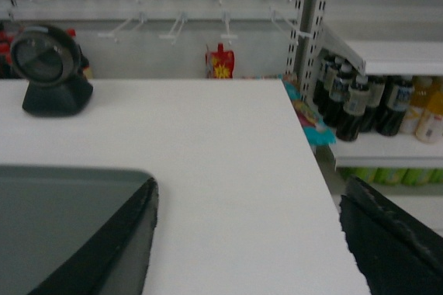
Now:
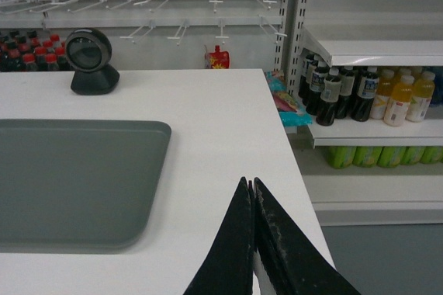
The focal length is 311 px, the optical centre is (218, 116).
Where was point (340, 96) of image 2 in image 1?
[367, 107]
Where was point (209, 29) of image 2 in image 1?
[212, 23]
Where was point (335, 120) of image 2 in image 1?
[359, 135]
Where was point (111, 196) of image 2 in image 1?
out of view
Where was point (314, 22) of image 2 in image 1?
[336, 17]
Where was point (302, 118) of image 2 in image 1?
[324, 136]
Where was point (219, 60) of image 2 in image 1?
[223, 61]
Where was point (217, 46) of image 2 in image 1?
[220, 44]
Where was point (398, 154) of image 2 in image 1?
[427, 173]
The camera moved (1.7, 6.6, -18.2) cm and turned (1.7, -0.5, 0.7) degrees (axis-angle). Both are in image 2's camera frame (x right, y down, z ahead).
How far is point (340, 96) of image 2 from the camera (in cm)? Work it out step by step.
In image 1: (367, 107)
Lens distortion: small
With the camera's turn undone = (367, 107) rotated by (-1.7, 0.5, -0.7) degrees = (370, 114)
Shift in x = 370 - 340 = 30 px
Pixels from centre = 370 - 218 = 152 px
Depth = (focal length * move right - pixels from centre * move ahead) / shift = (311 * 1.7 - 152 * (-18.2)) / 30 = (528.7 - (-2766.4)) / 30 = 3295.1 / 30 = 109.8 cm
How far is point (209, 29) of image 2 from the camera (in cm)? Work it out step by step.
In image 1: (212, 23)
Lens distortion: small
With the camera's turn undone = (212, 23) rotated by (-1.7, 0.5, -0.7) degrees = (214, 33)
Shift in x = 214 - 209 = 5 px, too small to triangulate
Depth: about 118.7 cm
